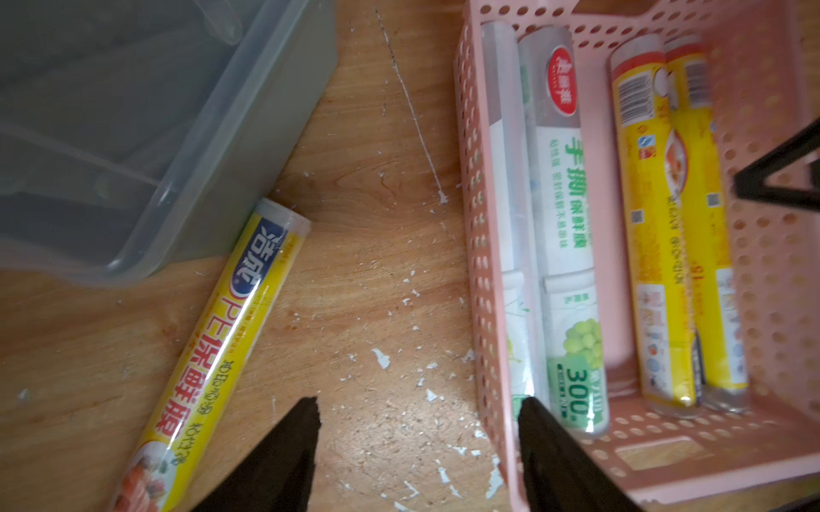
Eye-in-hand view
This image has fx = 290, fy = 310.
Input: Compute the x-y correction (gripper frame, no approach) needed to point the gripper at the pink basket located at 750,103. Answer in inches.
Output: Right: 11.1in / up: 3.3in
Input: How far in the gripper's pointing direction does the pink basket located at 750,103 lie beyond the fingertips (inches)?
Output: 7.9in
